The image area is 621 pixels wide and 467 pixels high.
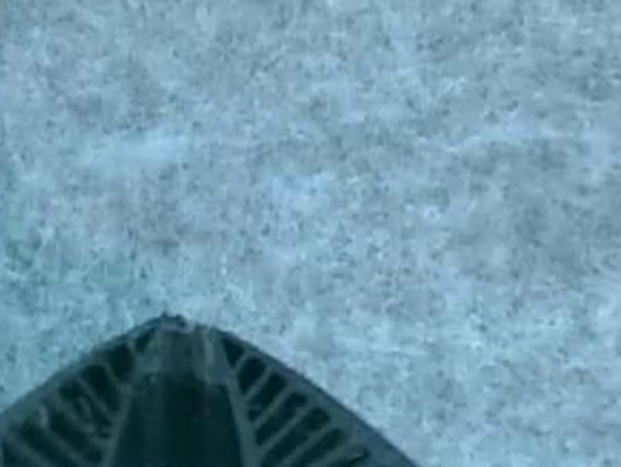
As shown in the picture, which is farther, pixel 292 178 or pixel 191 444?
pixel 292 178

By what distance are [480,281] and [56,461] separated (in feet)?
0.255

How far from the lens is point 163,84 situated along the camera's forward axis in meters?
0.160

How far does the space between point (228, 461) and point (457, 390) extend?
0.053m

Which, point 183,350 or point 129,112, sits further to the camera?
point 129,112

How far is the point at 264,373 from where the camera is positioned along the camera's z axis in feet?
0.381

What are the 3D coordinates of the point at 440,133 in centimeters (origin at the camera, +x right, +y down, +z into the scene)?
(2.1, -1.6, 16.0)

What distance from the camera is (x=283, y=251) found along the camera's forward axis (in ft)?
0.509

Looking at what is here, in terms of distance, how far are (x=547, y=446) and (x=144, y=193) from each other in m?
0.074

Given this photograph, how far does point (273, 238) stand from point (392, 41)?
0.040m

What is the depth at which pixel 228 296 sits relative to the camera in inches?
6.04

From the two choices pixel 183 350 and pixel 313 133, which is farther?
pixel 313 133

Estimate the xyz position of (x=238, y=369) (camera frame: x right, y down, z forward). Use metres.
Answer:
(-0.009, 0.016, 0.118)

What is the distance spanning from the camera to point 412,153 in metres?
0.159

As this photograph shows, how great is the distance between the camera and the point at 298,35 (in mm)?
163

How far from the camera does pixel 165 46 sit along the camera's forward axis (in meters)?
0.162

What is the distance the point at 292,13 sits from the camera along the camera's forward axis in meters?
0.164

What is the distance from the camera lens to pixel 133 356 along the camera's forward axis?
120 mm

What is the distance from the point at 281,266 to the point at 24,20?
6.2 cm

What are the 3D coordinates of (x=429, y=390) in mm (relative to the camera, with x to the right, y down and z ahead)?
(18, 24, 152)

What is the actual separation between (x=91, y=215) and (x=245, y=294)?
28 millimetres
